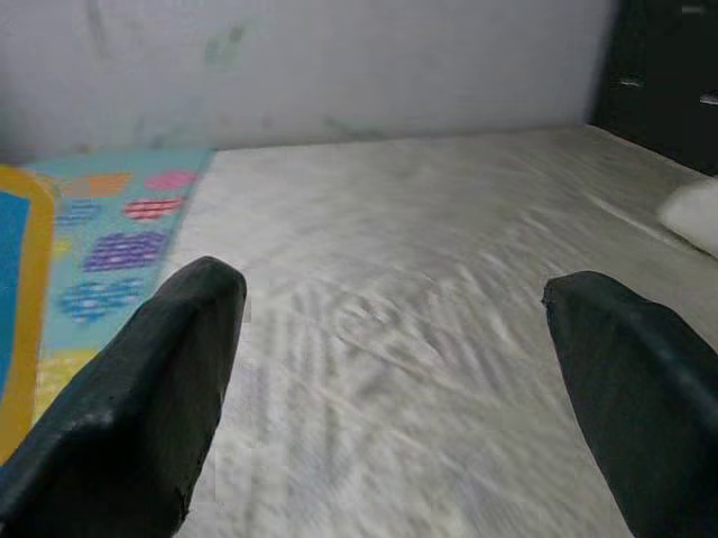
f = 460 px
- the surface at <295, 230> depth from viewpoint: 35 inches
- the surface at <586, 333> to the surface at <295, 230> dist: 32 inches
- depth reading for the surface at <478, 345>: 23 inches
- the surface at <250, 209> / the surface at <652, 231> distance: 31 inches
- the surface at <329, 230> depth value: 35 inches
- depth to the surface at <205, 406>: 3 inches
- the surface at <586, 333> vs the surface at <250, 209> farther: the surface at <250, 209>
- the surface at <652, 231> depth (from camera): 34 inches
